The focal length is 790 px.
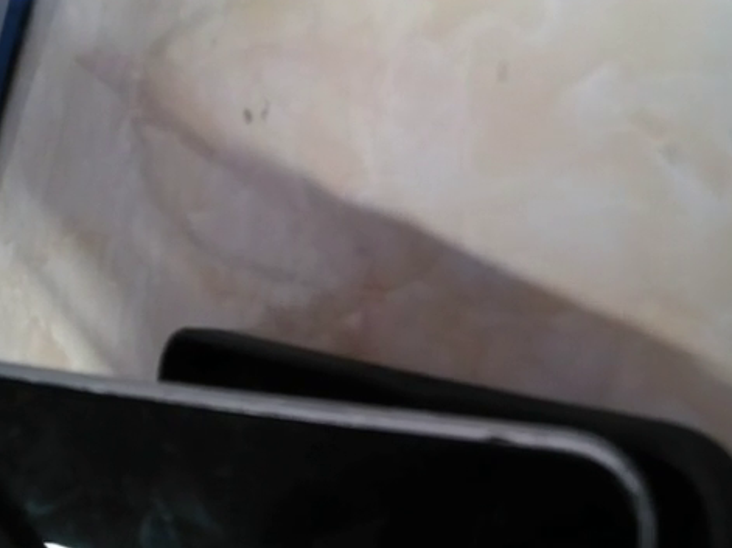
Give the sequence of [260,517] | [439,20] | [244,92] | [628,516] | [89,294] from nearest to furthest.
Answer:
1. [628,516]
2. [260,517]
3. [439,20]
4. [244,92]
5. [89,294]

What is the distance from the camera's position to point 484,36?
0.449ft

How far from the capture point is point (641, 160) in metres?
0.112

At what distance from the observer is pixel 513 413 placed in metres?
0.121

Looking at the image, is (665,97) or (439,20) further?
(439,20)

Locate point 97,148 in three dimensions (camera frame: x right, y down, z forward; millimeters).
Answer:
(-95, -45, 273)

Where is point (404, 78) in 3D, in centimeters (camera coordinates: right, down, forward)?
(0.7, -3.8, 15.2)

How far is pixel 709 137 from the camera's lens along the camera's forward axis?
10.4 cm

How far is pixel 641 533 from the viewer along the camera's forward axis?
9.3cm

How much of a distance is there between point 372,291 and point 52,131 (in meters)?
0.213

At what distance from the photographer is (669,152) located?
0.109 metres

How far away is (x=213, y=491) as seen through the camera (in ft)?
0.389

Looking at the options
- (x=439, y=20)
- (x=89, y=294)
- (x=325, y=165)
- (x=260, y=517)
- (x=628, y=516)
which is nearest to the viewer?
(x=628, y=516)

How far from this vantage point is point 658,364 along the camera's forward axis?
0.358 feet

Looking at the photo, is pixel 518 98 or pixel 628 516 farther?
pixel 518 98

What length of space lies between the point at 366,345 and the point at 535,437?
6.2 cm

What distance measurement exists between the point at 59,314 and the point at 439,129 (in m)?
0.204

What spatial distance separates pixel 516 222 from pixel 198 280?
0.107 metres

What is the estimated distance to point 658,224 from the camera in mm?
110

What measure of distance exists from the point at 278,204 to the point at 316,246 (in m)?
0.018

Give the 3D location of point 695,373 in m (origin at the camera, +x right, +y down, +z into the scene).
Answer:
(0.046, 0.014, 0.104)

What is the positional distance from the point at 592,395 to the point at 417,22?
0.079 metres
